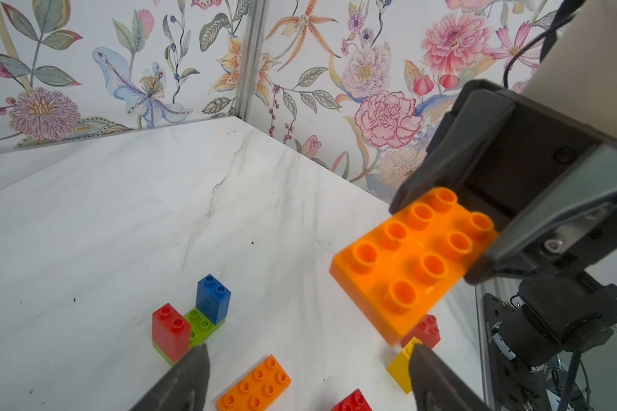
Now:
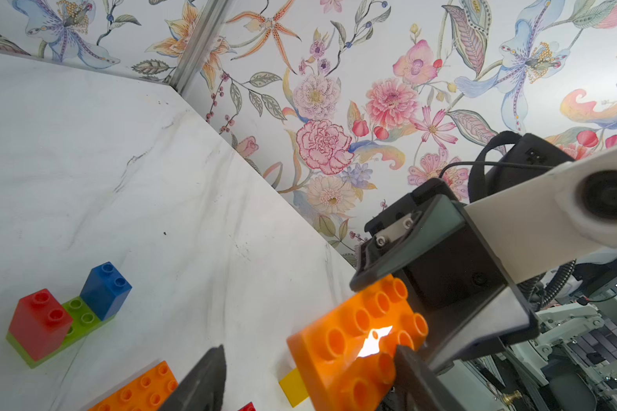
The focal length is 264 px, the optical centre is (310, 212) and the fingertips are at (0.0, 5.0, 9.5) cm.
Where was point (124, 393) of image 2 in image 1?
[243, 385]
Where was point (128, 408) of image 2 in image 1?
[248, 398]
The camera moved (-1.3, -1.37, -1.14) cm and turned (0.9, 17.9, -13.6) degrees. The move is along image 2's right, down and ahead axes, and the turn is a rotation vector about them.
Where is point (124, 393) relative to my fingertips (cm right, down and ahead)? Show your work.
Match in image 1: (243, 385)
Lens distortion: small, but non-square pixels can throw off triangulation
Estimated depth: about 21.5 cm
Right of the camera: about -15.2 cm
Down from the camera: about 13.8 cm
From the fingertips = (right, down, depth) - fingertips = (-15.2, 13.8, 21.5) - (0.0, 5.0, 9.5) = (-15.2, 8.8, 12.0) cm
If I closed now, would that point be between the fingertips? no
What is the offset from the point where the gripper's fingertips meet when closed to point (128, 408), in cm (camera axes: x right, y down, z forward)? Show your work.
Match in image 1: (248, 398)
Lens distortion: small, but non-square pixels can throw off triangulation
Estimated depth: about 21.1 cm
Right of the camera: about -14.5 cm
Down from the camera: about 14.7 cm
From the fingertips = (right, down, depth) - fingertips = (-14.5, 14.7, 21.1) - (0.0, 5.0, 9.5) = (-14.5, 9.7, 11.6) cm
If I closed now, would that point be between the fingertips? no
